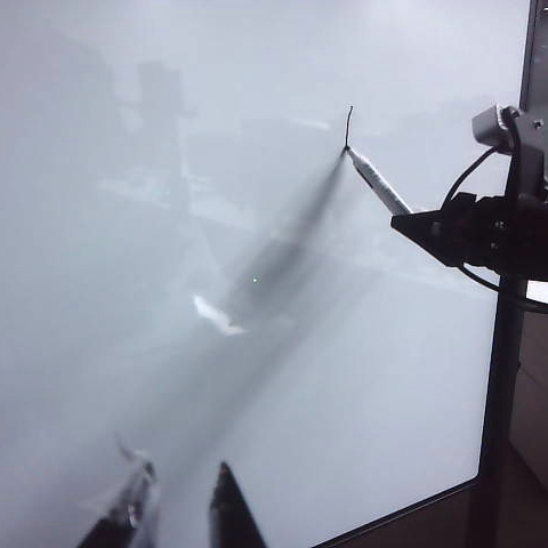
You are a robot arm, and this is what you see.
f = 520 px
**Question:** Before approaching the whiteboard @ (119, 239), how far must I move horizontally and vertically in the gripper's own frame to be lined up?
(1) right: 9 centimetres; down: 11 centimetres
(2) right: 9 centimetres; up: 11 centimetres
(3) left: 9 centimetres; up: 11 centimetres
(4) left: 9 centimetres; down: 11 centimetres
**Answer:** 4

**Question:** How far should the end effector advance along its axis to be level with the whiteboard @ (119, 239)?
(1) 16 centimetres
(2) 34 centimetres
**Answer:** 2

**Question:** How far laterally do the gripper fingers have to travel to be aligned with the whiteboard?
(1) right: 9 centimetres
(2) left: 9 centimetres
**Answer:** 2

